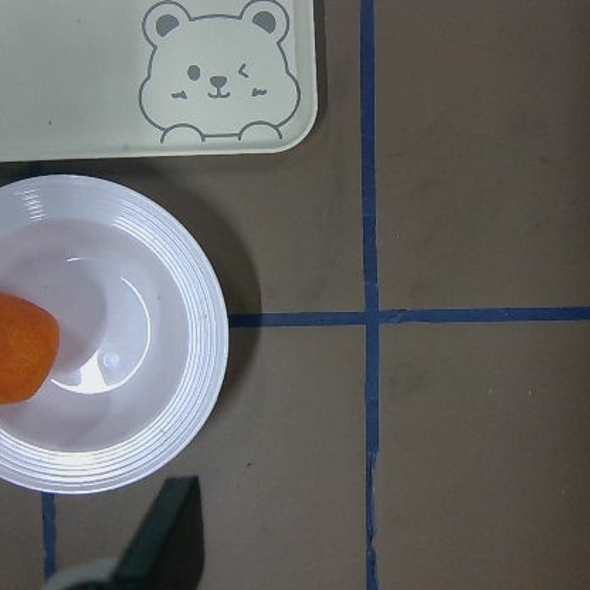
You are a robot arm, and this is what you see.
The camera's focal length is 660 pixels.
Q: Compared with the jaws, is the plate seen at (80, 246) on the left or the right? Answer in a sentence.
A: Relative to my fingers, the plate seen at (80, 246) is on my left.
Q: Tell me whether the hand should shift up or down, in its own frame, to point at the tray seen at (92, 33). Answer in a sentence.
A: For pointing at the tray seen at (92, 33), the required vertical shift in the end effector's frame is up.
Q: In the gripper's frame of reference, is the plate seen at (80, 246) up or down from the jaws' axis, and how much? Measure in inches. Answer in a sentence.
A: The TCP, moving up or down in the end effector's frame to center on the plate seen at (80, 246), needs to go 1.3 in up.
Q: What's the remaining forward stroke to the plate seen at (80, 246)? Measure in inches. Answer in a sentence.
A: Projected onto the approach axis, the distance from the fingertips to the plate seen at (80, 246) comes to 12.4 in.
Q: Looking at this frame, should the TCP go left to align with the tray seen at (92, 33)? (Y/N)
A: Y.
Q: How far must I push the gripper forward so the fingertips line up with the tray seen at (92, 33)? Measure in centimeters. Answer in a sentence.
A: Counting only the direction the gripper points, the tray seen at (92, 33) is ahead of the jaw tips by 32.7 cm.
